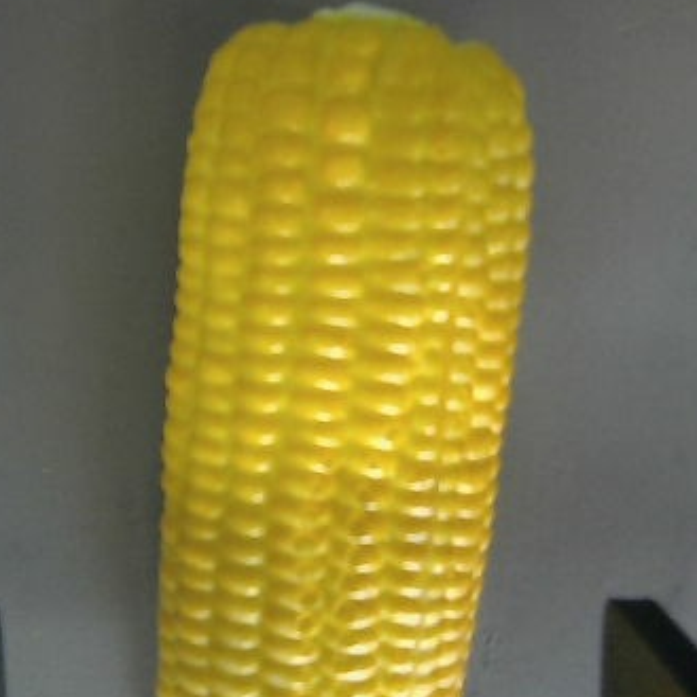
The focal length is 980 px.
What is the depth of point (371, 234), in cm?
12.7
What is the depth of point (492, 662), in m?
0.181
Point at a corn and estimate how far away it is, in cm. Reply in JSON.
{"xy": [361, 174], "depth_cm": 12.6}
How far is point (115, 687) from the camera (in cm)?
18.0
